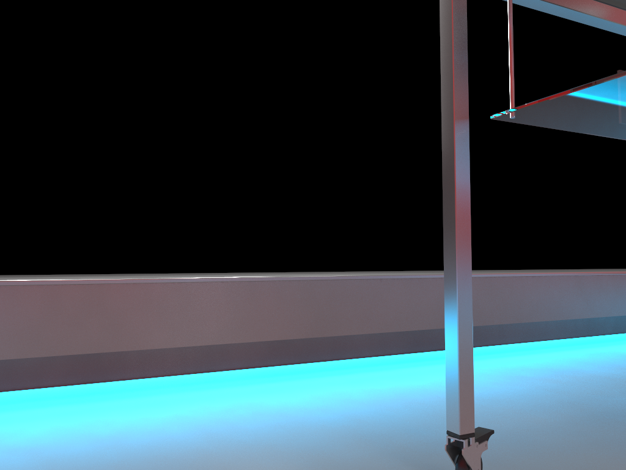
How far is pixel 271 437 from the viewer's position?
0.89m

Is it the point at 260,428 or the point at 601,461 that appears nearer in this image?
the point at 601,461

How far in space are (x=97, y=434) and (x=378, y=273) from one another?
3.88 ft

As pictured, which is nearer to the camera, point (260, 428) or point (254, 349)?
point (260, 428)

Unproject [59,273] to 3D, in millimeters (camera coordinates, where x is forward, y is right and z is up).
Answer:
(1824, -853, -131)

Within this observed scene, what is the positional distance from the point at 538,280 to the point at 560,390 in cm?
57

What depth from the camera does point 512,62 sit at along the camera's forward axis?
0.72 metres

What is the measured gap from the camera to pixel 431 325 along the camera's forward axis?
4.97ft

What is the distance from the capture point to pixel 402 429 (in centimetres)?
93

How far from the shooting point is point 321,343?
5.19 ft

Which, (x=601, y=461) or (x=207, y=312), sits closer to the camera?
(x=601, y=461)

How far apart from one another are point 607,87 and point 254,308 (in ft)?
2.94

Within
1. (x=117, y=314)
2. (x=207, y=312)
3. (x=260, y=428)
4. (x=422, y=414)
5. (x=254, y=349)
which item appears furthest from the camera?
(x=254, y=349)

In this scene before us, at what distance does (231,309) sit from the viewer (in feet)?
4.13

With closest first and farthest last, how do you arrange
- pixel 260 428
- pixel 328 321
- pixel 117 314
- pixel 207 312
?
1. pixel 260 428
2. pixel 117 314
3. pixel 207 312
4. pixel 328 321

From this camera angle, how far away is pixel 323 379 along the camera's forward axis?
1.33 metres

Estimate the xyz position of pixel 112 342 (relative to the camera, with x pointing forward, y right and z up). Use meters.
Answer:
(1.14, -0.42, -0.23)

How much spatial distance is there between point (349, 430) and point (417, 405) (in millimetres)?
219

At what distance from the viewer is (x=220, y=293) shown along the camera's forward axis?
4.10 ft

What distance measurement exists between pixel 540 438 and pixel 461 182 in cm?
48

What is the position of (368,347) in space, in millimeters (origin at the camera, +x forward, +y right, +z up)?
(1654, 171, -342)

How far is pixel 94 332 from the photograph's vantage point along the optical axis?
3.69 ft

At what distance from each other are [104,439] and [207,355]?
0.55 meters
